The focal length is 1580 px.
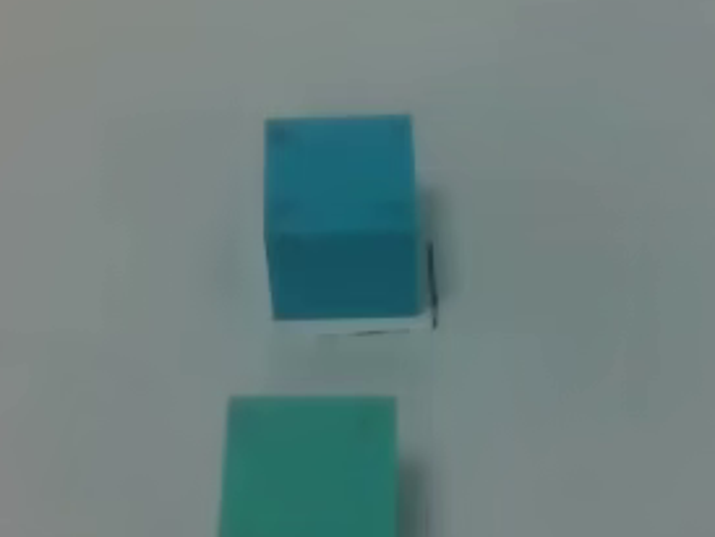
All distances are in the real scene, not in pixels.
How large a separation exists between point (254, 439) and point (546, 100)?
175 millimetres

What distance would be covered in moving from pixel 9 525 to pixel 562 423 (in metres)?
0.14

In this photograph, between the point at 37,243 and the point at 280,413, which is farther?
the point at 37,243

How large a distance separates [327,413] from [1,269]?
0.13m

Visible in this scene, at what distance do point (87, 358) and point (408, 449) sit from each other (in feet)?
0.30

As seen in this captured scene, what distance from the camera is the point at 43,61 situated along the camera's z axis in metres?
0.51

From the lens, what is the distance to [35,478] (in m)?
0.41

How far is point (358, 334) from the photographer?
1.443 ft

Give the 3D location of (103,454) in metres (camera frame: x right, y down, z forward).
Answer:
(-0.066, 0.048, 0.416)

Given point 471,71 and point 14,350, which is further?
point 471,71

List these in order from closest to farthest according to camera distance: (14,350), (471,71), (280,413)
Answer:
(280,413) < (14,350) < (471,71)

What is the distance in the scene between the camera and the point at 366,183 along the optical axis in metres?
0.42

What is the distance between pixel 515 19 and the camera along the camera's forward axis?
1.704 ft

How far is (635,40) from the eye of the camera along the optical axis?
1.683 feet

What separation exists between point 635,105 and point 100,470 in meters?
0.20

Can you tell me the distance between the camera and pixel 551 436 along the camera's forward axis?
41.8cm

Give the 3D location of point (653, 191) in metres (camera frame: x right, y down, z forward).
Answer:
(0.089, -0.023, 0.472)

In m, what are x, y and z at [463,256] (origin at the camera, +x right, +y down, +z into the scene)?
(0.030, -0.003, 0.457)

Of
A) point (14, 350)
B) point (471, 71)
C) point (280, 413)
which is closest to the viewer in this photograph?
point (280, 413)

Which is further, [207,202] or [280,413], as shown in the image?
[207,202]

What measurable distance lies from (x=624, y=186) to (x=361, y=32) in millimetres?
104

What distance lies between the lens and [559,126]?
489mm

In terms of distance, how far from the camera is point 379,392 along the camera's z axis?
1.403 feet
